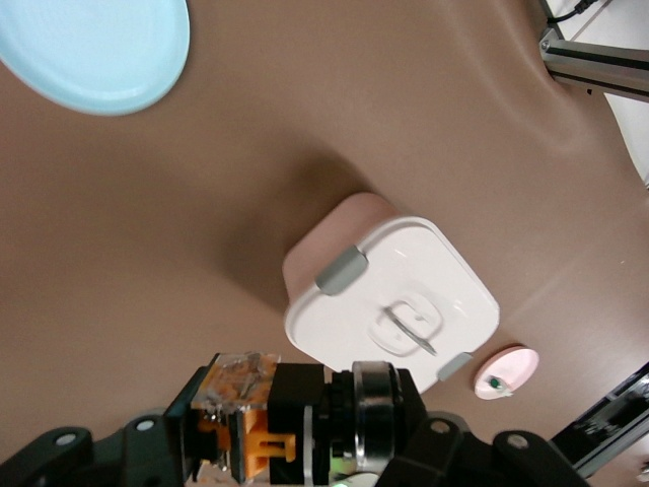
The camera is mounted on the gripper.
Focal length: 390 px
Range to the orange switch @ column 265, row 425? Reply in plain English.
From the lens, the orange switch @ column 265, row 425 is about 118 mm away.
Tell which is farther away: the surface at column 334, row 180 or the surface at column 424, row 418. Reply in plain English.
Depth comparison of the surface at column 334, row 180 and the surface at column 424, row 418: the farther is the surface at column 334, row 180.
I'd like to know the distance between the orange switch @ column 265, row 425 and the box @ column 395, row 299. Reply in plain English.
distance from the orange switch @ column 265, row 425 to the box @ column 395, row 299 is roughly 420 mm
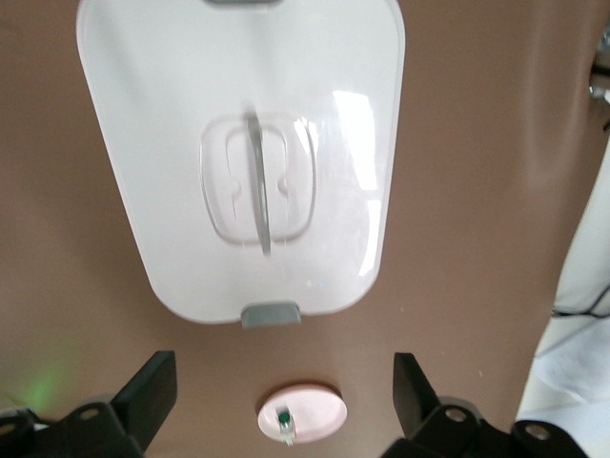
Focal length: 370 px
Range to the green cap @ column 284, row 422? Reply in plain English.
From the lens, the green cap @ column 284, row 422 is about 766 mm away.
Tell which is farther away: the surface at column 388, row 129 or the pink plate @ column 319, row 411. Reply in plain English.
Depth comparison of the surface at column 388, row 129 and the pink plate @ column 319, row 411: the farther is the pink plate @ column 319, row 411.
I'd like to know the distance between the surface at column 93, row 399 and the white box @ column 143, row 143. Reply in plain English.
distance from the surface at column 93, row 399 to the white box @ column 143, row 143 is roughly 605 mm
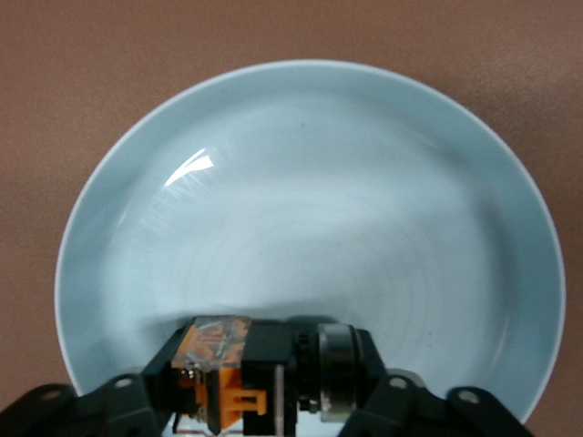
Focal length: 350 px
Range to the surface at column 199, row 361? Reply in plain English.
From the lens, the surface at column 199, row 361 is about 119 mm away.
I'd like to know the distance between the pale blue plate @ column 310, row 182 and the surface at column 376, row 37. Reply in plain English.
distance from the pale blue plate @ column 310, row 182 to the surface at column 376, row 37 is roughly 58 mm
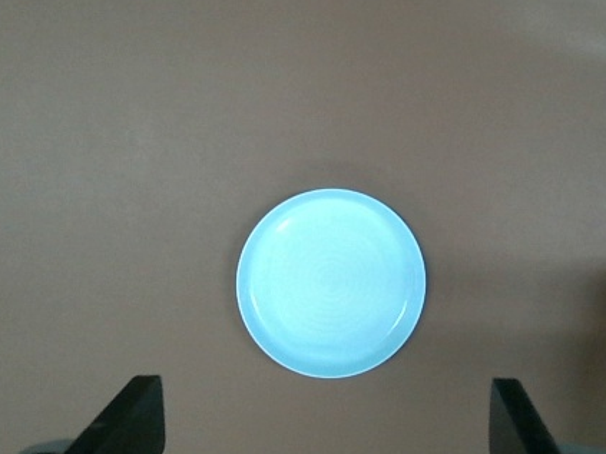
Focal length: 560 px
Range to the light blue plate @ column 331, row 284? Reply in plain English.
From the lens, the light blue plate @ column 331, row 284 is about 565 mm away.
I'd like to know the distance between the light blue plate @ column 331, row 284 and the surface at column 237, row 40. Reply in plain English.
distance from the light blue plate @ column 331, row 284 to the surface at column 237, row 40 is roughly 267 mm
